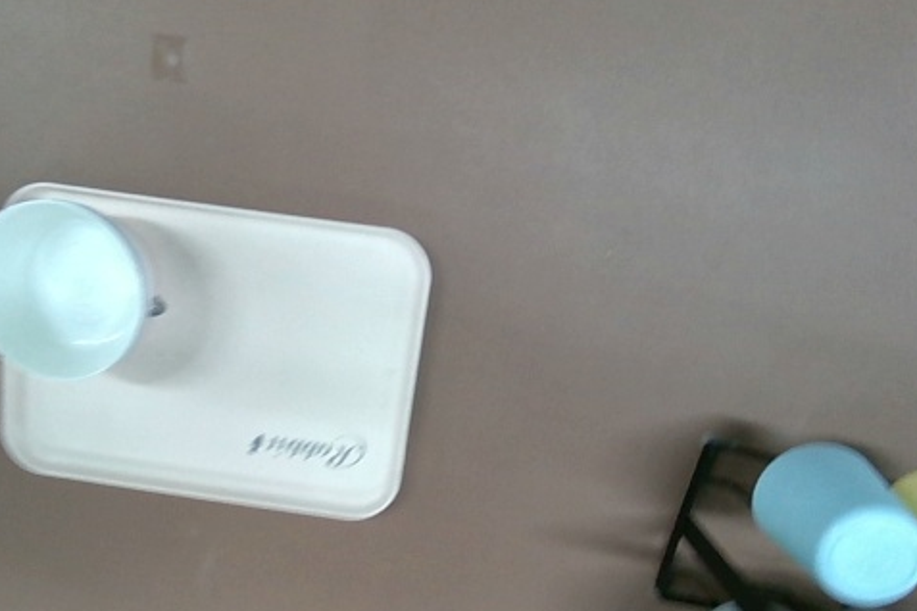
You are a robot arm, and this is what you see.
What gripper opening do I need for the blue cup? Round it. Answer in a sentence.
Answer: It measures about 7 cm.
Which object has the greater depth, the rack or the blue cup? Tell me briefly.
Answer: Farther: the rack
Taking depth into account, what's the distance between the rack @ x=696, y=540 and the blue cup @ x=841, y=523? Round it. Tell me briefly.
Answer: 13 cm or so.
